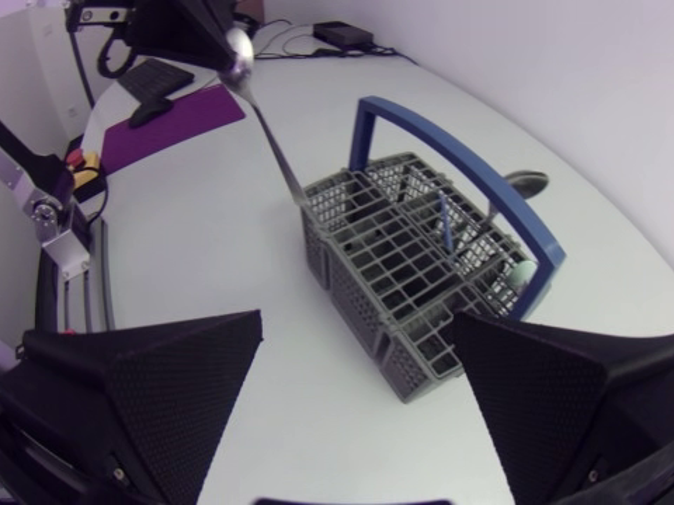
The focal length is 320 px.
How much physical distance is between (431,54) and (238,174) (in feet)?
2.259

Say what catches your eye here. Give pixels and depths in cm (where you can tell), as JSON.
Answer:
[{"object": "spoon", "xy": [268, 133]}, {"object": "cutlery basket", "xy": [402, 267], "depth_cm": 25.2}]

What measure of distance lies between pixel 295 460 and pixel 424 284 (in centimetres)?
21.1

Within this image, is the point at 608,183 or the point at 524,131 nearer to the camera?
the point at 608,183

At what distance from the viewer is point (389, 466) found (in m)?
0.258

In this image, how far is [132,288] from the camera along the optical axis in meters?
0.374

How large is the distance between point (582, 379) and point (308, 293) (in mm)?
345

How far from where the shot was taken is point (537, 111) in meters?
0.582

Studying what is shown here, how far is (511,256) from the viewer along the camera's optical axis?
26.6 cm

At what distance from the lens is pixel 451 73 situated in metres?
0.759

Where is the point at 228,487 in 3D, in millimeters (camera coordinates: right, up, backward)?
(-112, -234, -240)

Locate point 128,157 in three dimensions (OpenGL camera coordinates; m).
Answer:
(-0.448, 0.193, -0.552)

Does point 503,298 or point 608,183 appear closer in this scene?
point 503,298

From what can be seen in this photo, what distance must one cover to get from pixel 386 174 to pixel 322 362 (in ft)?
0.705

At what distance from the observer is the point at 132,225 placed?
1.453 feet

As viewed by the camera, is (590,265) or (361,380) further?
(590,265)

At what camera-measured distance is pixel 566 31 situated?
1.333ft

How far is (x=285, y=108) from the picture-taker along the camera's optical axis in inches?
25.41
